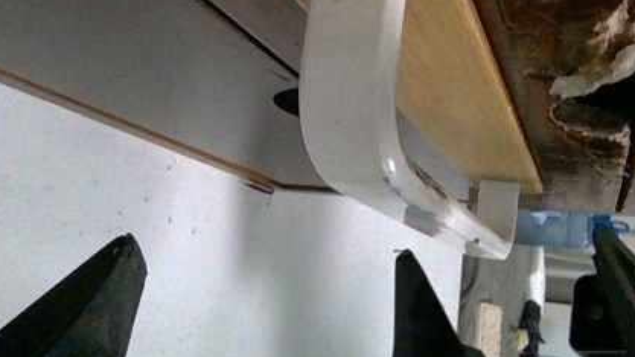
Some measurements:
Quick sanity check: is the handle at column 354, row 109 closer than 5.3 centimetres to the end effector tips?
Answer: Yes.
